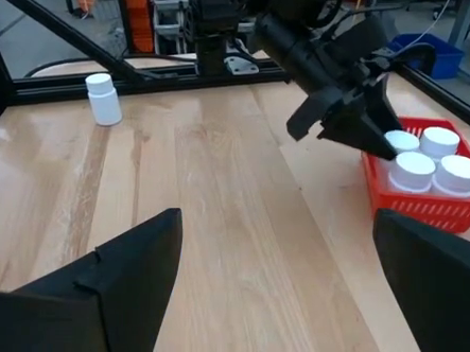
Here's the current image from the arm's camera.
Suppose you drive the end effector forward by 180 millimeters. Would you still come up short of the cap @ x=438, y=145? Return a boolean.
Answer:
true
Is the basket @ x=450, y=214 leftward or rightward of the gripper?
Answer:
right
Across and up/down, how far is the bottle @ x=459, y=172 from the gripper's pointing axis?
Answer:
7.6 inches to the right and 2.5 inches down
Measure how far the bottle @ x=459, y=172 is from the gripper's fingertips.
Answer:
about 11.2 inches
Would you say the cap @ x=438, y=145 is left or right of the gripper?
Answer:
right
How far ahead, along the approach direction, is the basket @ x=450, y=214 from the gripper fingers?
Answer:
about 7.7 inches
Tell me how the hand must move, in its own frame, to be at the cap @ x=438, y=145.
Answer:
7.6 inches to the right, 2.0 inches down and 9.5 inches forward
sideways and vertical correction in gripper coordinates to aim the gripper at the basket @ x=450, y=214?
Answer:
7.5 inches to the right and 4.2 inches down
